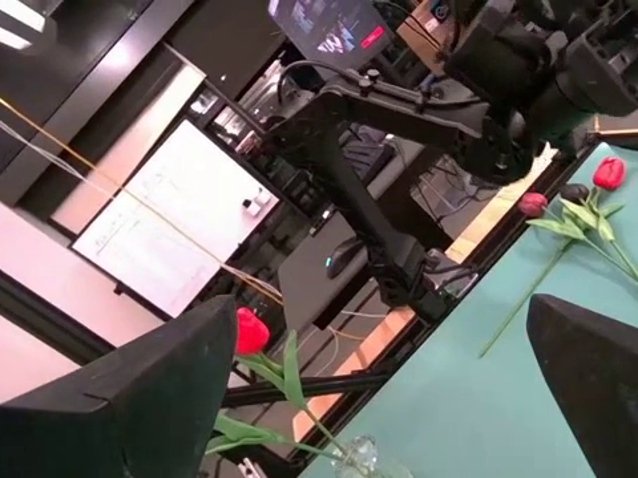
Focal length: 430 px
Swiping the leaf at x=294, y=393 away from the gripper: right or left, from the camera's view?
left

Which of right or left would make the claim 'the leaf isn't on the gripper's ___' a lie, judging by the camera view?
left

